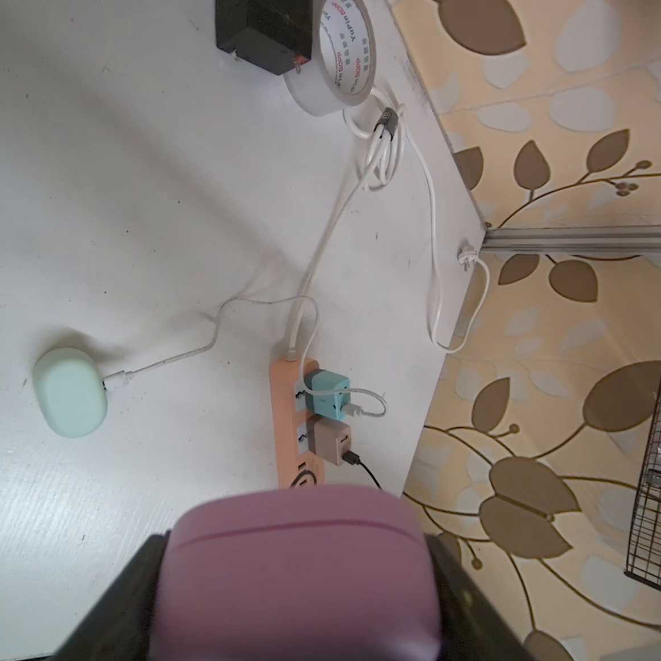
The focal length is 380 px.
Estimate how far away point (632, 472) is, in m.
0.577
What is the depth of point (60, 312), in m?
0.269
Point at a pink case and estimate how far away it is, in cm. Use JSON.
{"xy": [297, 587], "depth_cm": 6.6}
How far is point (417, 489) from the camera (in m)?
0.759
